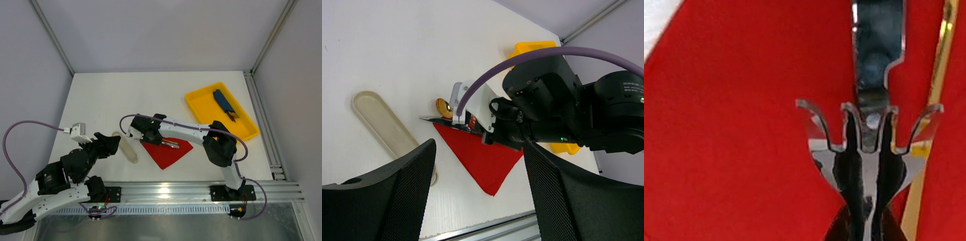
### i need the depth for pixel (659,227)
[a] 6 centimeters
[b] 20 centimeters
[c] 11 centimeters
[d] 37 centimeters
b

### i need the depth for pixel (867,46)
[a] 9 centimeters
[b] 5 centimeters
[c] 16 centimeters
c

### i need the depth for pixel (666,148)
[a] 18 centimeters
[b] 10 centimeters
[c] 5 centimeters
a

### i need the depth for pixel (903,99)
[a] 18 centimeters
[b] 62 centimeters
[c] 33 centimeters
a

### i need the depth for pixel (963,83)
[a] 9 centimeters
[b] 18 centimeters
b

